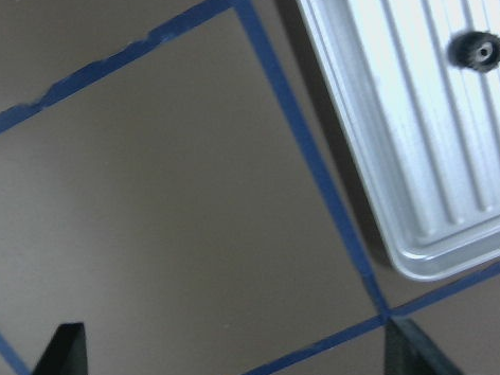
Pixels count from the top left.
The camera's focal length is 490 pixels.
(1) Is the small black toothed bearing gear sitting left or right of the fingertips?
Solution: Right
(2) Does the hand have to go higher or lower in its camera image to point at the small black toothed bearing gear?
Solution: Up
